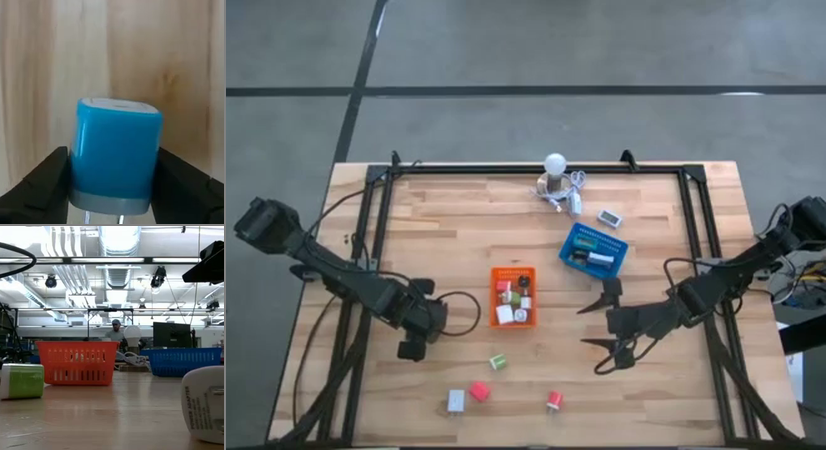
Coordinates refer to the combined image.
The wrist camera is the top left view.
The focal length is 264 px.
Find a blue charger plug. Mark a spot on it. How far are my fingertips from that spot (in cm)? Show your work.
Where the fingertips would meet: at (110, 155), depth ≈ 11.0 cm
Blue charger plug: at (114, 152), depth ≈ 7.8 cm
Forward = object depth − fingertip depth = 7.8 − 11.0 = -3.2 cm
Right of the fingertips ≈ -0.2 cm
Down from the fingertips ≈ -0.6 cm
Straight-line distance = √(forward² + right² + down²) = √((-3.2)² + (-0.2)² + (-0.6)²) = 3.3 cm
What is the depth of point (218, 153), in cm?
10.8
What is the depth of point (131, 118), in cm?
7.7
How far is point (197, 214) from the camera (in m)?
0.064
